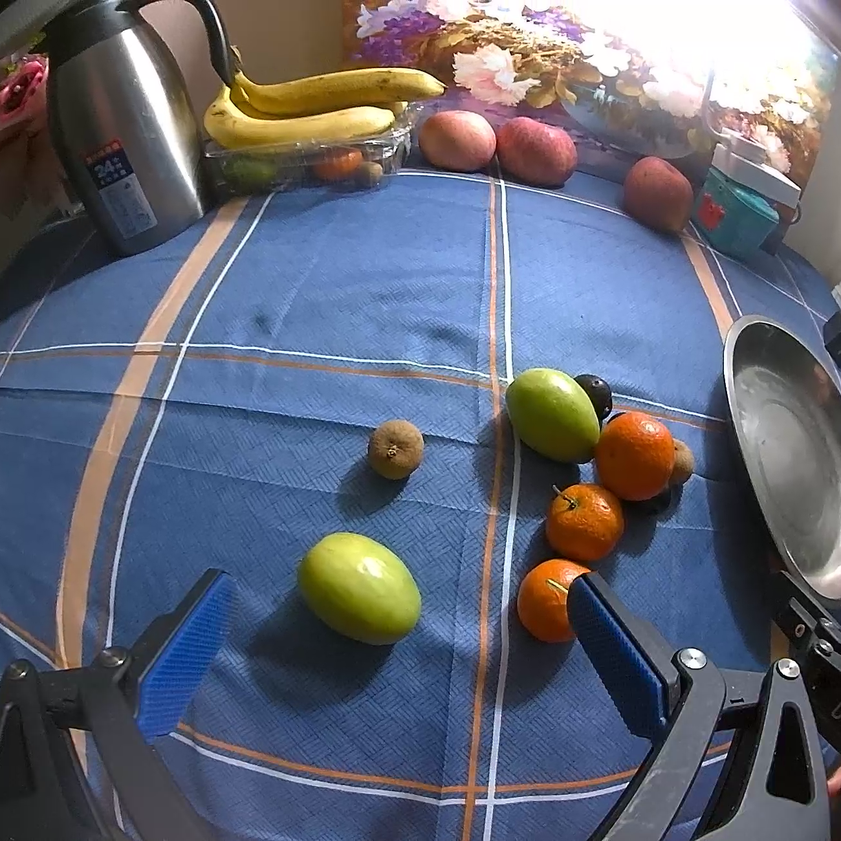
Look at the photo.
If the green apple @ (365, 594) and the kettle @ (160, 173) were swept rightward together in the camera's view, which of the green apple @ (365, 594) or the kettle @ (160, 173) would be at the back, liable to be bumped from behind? the kettle
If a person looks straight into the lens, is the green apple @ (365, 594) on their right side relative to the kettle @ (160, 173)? no
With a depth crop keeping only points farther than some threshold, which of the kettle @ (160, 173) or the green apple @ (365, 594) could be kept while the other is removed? the kettle
